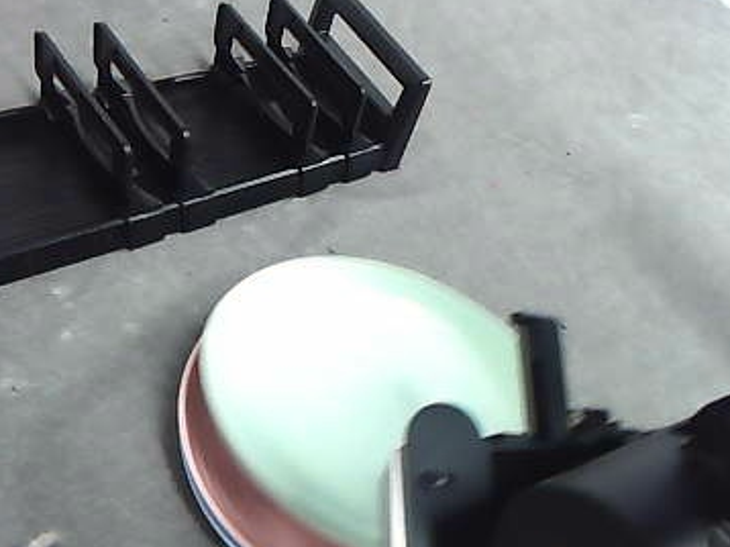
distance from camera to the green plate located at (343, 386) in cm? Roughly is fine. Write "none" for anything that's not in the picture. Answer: 50 centimetres
